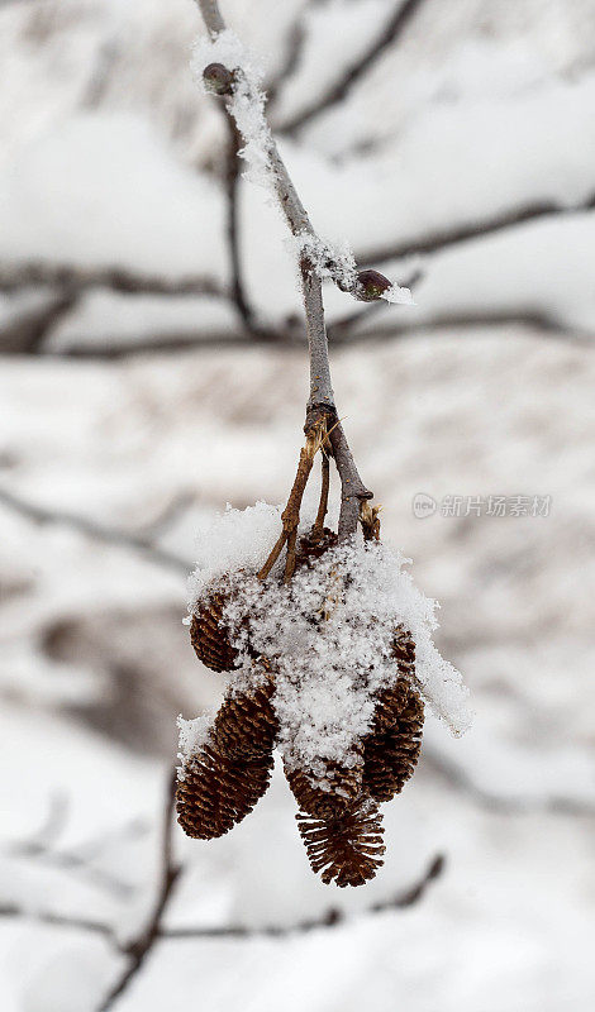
* **sensor-to-point 250,118 distance:** 156 mm
* **the thin twig at 233,228/the dried pine cone at 394,752 farther from lens:** The thin twig
* **point 12,196 vs point 380,757 farther:** Point 12,196
* **depth reading for the cluster of pine cones:** 154 mm
* **distance camera to point 233,567:** 164 mm
